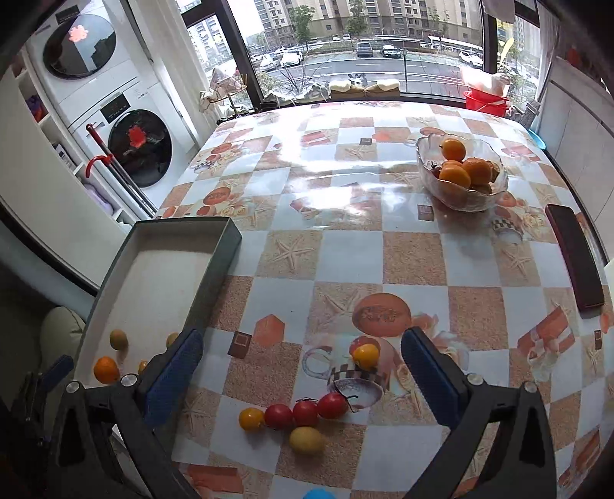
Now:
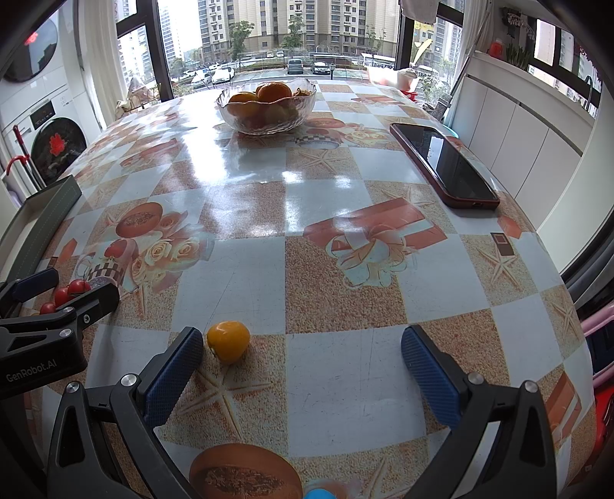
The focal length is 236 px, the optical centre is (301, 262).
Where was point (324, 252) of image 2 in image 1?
[525, 360]
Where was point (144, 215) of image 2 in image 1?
[389, 311]
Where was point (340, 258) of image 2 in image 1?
[532, 364]
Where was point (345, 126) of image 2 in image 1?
[516, 203]
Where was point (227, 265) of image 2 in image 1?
[479, 373]
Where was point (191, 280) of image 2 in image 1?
hidden
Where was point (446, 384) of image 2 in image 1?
on the gripper
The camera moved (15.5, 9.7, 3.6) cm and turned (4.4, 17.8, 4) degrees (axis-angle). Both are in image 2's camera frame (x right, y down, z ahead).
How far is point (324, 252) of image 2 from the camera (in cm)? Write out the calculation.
Same point in image 1: (525, 360)
Lens distortion: too large to triangulate
Depth ≈ 14.4 cm
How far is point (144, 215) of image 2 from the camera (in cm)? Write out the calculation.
Same point in image 1: (389, 311)
Lens distortion: too large to triangulate
Depth ≈ 17.2 cm
